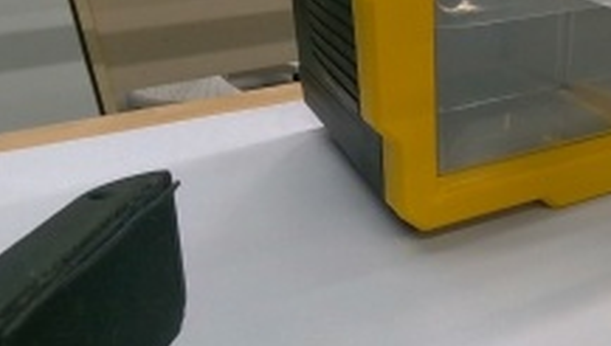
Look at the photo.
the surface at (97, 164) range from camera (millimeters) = 367
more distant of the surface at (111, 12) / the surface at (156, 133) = surface at (111, 12)
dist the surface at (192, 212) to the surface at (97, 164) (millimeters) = 92
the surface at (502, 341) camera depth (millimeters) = 199
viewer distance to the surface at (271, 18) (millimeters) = 1442
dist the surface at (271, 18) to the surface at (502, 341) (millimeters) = 1319
